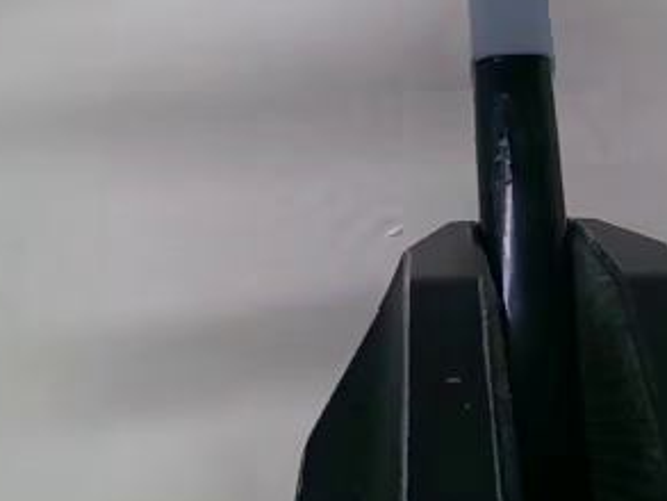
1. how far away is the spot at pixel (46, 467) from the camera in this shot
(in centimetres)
14.1 centimetres
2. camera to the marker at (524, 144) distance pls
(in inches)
3.7 inches
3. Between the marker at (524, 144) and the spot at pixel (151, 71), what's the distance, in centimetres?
8.6 centimetres
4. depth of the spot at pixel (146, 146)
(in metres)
0.157 metres
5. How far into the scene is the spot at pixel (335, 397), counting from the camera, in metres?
0.069 metres
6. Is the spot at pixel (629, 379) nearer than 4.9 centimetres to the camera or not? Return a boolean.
false
